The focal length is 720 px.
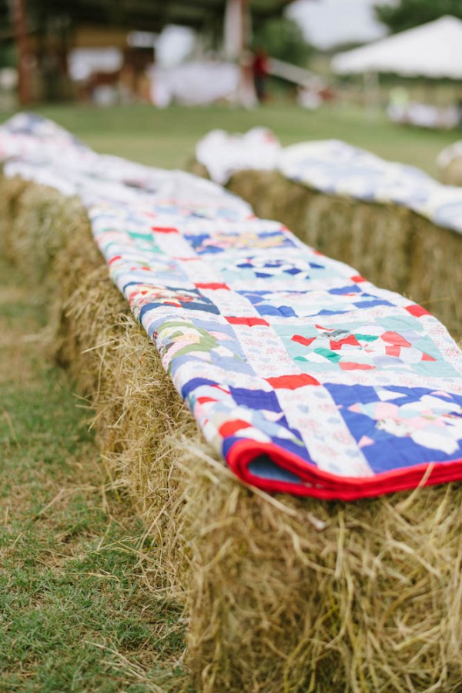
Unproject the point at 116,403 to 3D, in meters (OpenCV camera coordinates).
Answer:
(-0.42, 0.21, 2.62)

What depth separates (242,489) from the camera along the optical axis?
156 cm

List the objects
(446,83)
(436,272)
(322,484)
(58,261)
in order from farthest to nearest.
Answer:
(446,83) → (436,272) → (58,261) → (322,484)

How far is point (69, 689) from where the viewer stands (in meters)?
1.80

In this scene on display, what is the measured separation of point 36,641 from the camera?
1935 mm

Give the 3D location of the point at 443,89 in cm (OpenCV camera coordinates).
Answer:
(964, -1164, 3250)

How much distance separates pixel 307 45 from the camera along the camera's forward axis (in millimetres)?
38188

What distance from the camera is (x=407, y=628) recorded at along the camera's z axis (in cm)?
159

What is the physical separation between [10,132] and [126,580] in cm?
581

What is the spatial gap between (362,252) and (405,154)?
28.4ft

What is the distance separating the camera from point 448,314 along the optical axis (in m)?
4.61

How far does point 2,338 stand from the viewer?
4.34 meters

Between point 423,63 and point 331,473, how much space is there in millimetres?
18381

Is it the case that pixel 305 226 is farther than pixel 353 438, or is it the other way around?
pixel 305 226

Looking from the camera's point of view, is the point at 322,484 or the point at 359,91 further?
the point at 359,91

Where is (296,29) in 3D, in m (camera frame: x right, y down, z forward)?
(3.37, -16.42, 37.16)

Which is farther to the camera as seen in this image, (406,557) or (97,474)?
(97,474)

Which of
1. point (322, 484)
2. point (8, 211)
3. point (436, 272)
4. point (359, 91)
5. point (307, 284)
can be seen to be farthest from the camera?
point (359, 91)

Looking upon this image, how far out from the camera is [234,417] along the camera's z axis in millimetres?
1645

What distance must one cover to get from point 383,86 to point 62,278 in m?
37.9

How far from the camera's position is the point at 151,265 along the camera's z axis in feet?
9.32

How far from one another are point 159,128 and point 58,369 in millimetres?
11836

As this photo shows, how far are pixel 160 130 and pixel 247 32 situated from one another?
22.5 feet
